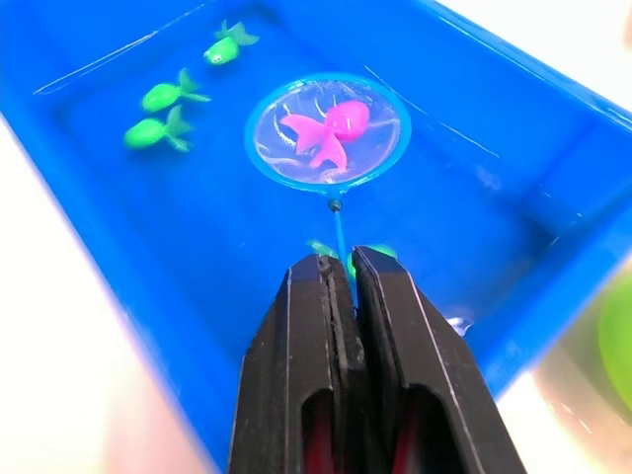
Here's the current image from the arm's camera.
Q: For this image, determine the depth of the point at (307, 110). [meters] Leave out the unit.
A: 0.190
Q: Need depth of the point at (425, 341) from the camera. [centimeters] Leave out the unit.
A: 6.1
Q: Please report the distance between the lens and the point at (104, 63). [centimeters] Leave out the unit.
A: 26.1
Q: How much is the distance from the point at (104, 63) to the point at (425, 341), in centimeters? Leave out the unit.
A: 29.0
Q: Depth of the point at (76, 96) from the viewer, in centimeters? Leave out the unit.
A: 25.7
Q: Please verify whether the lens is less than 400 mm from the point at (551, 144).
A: yes
